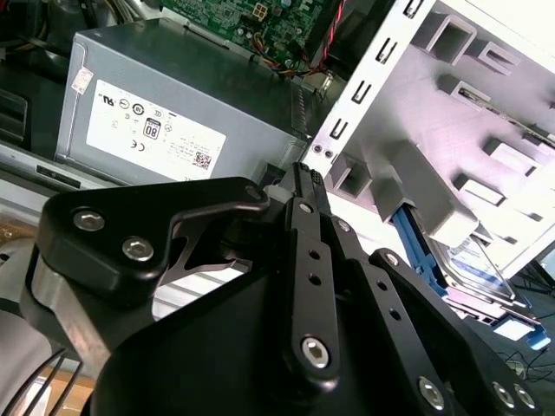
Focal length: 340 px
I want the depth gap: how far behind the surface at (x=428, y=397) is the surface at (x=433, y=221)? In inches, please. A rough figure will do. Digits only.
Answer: 8
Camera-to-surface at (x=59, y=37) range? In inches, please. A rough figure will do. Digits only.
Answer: 12
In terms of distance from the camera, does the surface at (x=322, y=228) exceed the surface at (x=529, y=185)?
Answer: no
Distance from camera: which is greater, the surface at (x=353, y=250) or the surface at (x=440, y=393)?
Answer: surface at (x=353, y=250)
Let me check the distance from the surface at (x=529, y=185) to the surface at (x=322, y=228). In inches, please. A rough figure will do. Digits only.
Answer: 15
